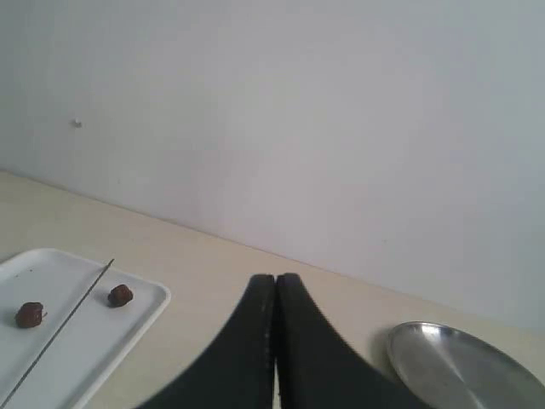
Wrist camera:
Prompt: If the robot was trying to centre the white tray seen at <100, 334>, did its aim overshoot to the right?
Response: yes

Prompt: Would tapping the white tray seen at <100, 334> from the left move it closer to the middle of the image?
Response: yes

